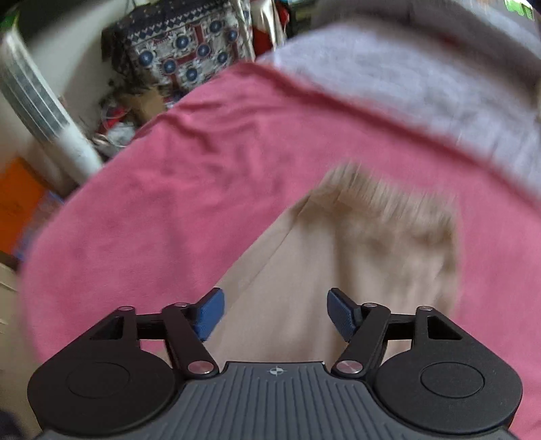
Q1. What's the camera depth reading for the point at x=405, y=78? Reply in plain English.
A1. The camera's distance to the point at x=405, y=78 comes out to 0.359 m.

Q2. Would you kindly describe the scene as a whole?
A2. A black two-fingered gripper reaches in from the bottom of the view, above a piece of beige fabric. The fabric lies on a large pink cloth, with a paler cloth beyond it. Some blurry, colourful items are off to the left, including a patterned cloth near the top.

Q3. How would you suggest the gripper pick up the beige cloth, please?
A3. Pinch a raised fold and lift gently

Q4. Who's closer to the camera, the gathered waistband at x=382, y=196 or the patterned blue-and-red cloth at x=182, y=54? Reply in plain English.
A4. Between the gathered waistband at x=382, y=196 and the patterned blue-and-red cloth at x=182, y=54, the one more in the foreground is the gathered waistband.

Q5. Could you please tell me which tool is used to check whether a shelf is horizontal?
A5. A spirit level

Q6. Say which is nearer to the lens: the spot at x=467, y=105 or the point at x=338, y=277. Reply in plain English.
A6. In this photo, of the spot at x=467, y=105 and the point at x=338, y=277, the one closer to the camera is the point at x=338, y=277.

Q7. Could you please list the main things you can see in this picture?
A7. Beige cloth, pink fabric, greyish-white fabric, patterned cloth, black gripper

